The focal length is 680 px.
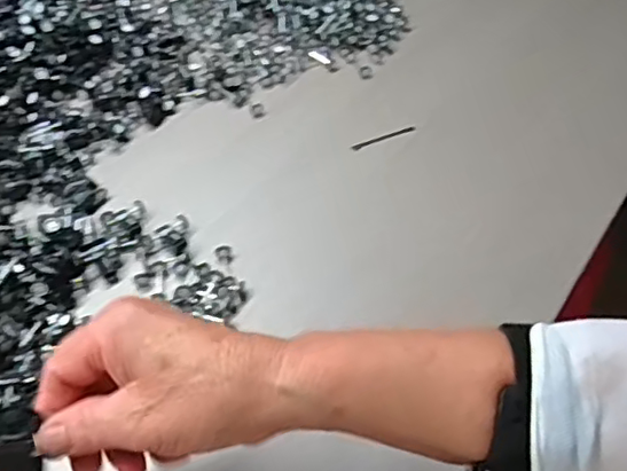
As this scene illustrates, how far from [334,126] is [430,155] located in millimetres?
83

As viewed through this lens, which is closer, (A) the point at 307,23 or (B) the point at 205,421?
(B) the point at 205,421

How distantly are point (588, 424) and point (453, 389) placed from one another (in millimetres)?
52

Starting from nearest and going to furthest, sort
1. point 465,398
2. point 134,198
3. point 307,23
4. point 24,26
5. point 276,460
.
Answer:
point 465,398 < point 276,460 < point 134,198 < point 24,26 < point 307,23

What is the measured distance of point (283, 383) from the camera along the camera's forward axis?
27.6 cm

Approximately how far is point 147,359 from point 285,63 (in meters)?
0.384

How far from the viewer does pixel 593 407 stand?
0.876 ft

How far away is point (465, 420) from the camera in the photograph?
10.76 inches

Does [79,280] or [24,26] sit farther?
[24,26]

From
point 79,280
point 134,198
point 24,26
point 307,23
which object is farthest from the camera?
point 307,23

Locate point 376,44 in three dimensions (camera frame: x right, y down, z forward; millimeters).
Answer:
(58, -176, 621)

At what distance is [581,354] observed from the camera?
0.276 metres

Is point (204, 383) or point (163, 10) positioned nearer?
point (204, 383)

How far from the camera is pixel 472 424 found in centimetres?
27.4

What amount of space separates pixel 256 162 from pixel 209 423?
0.297 m

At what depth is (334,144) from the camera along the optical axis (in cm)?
55.2

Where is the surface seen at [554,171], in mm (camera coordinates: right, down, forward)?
(177, -48, 504)

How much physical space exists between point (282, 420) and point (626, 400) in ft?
0.438

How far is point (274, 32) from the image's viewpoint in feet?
2.056

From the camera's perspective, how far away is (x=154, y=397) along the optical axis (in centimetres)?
28.0

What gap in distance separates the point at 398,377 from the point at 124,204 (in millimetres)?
287

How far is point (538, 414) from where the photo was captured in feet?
0.878

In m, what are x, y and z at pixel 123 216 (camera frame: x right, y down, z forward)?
(-0.135, -0.014, 0.479)
